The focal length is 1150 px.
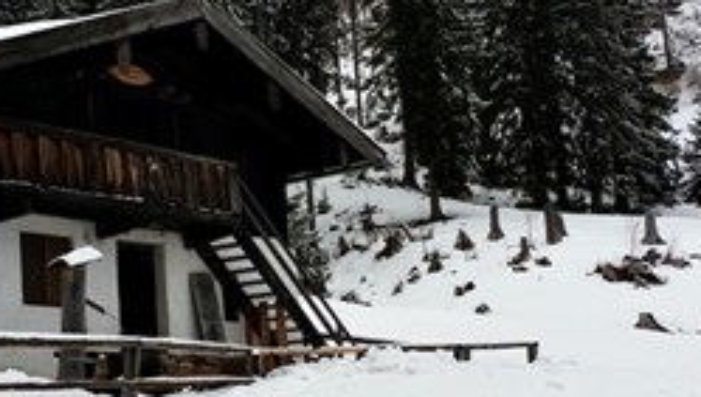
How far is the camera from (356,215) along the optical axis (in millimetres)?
41610

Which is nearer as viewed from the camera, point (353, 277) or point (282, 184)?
point (282, 184)

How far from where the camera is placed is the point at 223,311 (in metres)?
22.8

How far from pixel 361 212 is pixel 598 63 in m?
10.1

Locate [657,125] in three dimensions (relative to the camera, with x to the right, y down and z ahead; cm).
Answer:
(1199, -290, 4594)

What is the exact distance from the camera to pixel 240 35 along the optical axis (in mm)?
20616

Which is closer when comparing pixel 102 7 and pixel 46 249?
pixel 46 249

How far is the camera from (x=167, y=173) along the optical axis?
19.9 meters

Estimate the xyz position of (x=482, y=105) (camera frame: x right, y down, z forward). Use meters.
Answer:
(4.99, -3.54, 43.87)

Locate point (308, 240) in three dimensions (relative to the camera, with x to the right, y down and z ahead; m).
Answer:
(-1.34, 1.31, 35.98)

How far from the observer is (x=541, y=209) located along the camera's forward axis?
135ft

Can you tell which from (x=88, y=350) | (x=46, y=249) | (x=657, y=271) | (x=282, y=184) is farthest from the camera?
(x=657, y=271)

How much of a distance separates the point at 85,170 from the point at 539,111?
26.9m

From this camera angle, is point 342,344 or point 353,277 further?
point 353,277

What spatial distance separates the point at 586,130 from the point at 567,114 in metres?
0.93

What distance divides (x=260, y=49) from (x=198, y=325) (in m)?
5.29

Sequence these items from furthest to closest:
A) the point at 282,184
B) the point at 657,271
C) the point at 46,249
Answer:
the point at 657,271, the point at 282,184, the point at 46,249

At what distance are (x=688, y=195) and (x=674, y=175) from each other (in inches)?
60.8

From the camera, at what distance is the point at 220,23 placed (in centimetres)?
2016

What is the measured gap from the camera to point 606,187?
151 ft

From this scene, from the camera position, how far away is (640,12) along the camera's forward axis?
157 ft

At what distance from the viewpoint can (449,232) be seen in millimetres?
37751

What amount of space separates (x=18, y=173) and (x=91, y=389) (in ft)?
12.0
